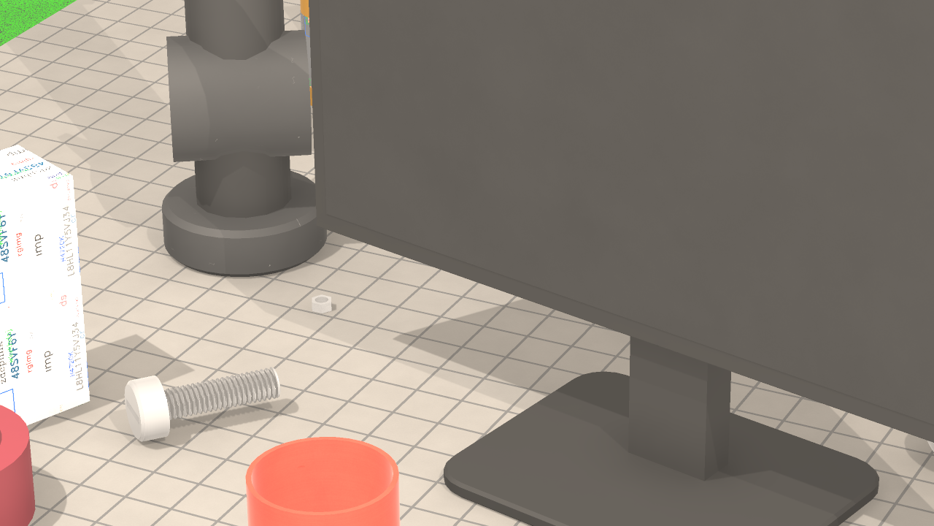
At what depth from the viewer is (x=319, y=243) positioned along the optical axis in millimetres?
2050

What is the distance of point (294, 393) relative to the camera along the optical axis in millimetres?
1881

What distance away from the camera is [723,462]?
1772 millimetres

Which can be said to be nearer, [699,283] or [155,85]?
[699,283]

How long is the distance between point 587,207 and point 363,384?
238 mm

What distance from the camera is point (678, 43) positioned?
1.640m

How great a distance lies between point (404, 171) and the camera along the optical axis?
5.939ft

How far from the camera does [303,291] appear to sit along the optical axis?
6.580 ft

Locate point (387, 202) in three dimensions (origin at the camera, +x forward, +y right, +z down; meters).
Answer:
(1.830, -0.049, -0.037)

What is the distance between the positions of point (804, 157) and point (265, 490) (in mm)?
343

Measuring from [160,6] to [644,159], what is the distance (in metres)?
0.875

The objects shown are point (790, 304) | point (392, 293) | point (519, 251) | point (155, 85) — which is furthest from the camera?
point (155, 85)

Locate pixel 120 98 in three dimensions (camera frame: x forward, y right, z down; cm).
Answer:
(230.0, -26.6, -12.6)

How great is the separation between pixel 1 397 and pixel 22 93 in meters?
0.535

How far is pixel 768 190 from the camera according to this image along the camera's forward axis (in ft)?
5.371

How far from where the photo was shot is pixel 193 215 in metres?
2.032

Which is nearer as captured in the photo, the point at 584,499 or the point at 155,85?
the point at 584,499
